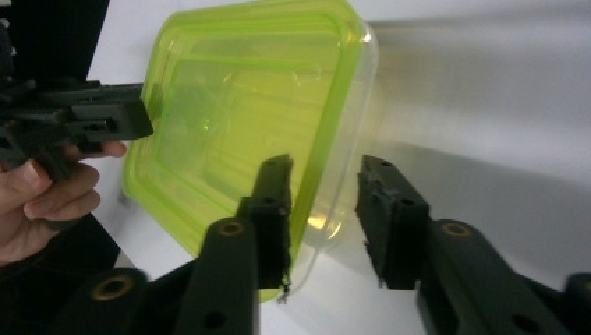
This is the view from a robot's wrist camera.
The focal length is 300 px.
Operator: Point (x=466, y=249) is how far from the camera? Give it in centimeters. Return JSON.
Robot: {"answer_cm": 6.2}
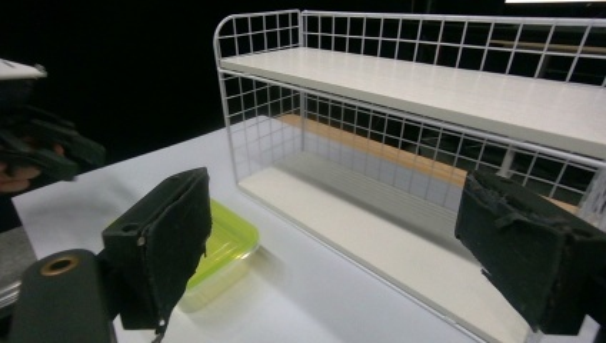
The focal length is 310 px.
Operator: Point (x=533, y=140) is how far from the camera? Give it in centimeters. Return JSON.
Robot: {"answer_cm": 19.8}
